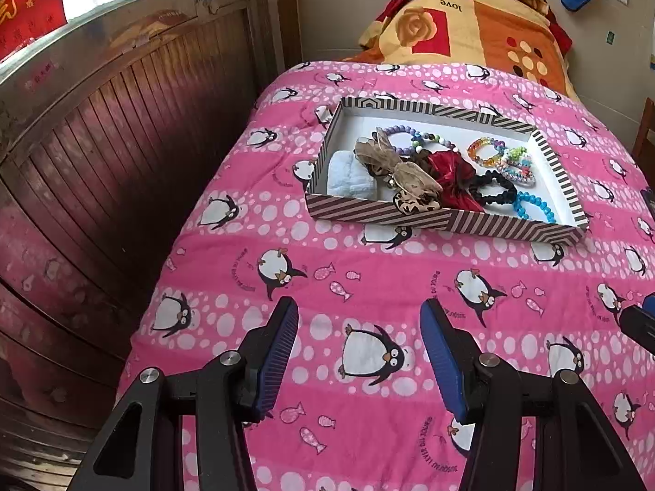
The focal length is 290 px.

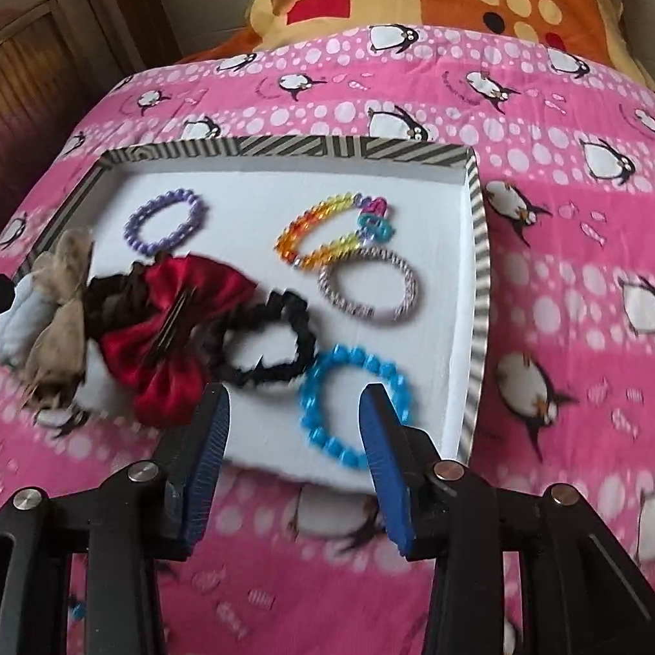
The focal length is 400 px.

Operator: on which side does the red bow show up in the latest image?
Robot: left
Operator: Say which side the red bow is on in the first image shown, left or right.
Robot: right
